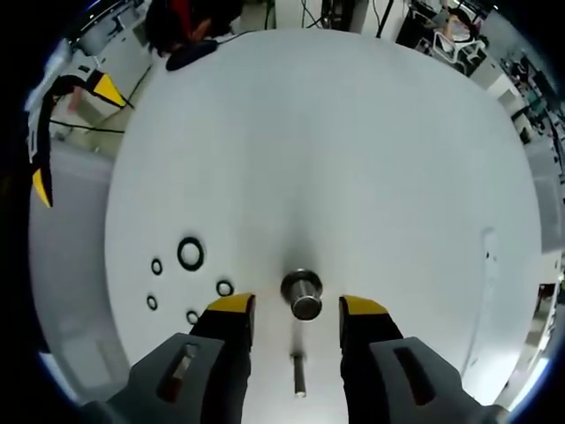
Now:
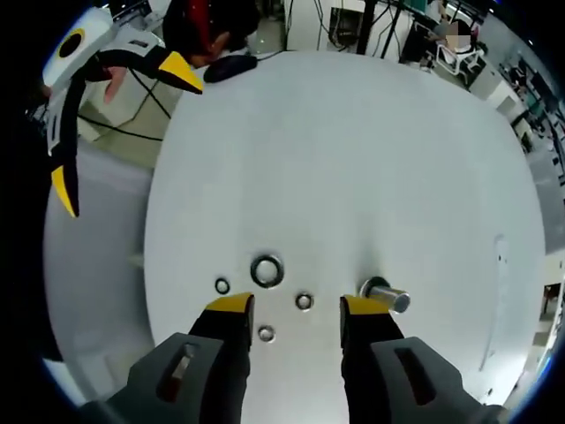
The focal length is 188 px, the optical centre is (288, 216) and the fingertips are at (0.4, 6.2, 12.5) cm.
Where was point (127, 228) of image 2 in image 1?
[93, 216]
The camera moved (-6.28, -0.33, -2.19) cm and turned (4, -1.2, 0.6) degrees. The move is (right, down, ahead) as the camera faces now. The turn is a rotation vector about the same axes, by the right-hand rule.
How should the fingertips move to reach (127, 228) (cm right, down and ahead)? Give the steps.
Match in image 1: (93, 216)
Lens distortion: too large to triangulate
Depth ≈ 19.4 cm
Right of the camera ≈ -23.0 cm
Down from the camera ≈ 1.7 cm
Offset = (right, down, depth) − fingertips = (-23.0, 1.7, 19.4) − (0.4, 6.2, 12.5) = (-23.4, -4.5, 6.9) cm
Between the fingers? no
